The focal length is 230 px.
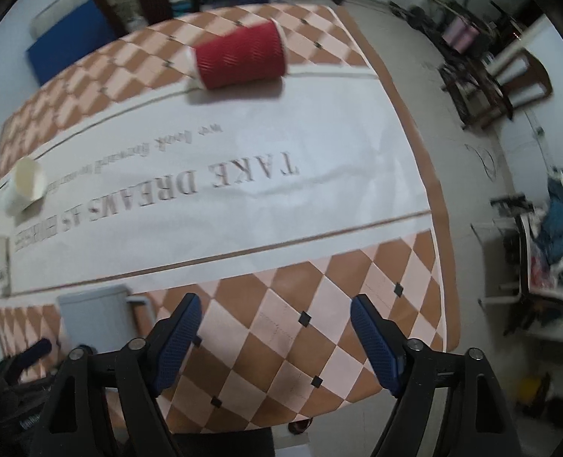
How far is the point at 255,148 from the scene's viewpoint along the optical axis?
239 mm

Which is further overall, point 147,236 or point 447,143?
point 447,143

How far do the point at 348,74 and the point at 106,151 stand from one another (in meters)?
0.341

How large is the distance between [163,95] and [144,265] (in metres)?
0.211

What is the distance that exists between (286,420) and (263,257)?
0.198 meters

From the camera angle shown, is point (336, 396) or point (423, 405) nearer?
point (423, 405)

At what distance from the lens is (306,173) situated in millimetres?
242

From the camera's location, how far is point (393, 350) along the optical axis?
6.4 centimetres

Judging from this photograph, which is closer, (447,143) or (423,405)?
(423,405)

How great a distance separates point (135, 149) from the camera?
0.734 feet

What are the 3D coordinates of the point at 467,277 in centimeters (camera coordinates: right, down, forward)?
(108.7, 27.3, 102.2)

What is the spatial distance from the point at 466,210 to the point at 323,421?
1.402m

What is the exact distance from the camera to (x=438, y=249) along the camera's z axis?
0.826 ft

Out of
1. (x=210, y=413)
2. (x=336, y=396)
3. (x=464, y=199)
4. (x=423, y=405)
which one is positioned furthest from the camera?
(x=464, y=199)

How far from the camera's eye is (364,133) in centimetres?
25.8

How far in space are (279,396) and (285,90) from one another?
359 millimetres

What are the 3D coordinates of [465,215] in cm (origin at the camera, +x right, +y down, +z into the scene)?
(108.6, -8.5, 106.4)

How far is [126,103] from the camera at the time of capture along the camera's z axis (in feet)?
0.753

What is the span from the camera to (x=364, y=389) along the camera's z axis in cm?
21.9

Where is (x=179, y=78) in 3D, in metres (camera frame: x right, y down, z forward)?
(-0.134, -0.200, 0.241)

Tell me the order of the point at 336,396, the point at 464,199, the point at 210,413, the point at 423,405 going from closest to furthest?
the point at 423,405, the point at 210,413, the point at 336,396, the point at 464,199

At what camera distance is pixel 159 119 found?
231 millimetres

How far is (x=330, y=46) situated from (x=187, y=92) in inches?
9.04
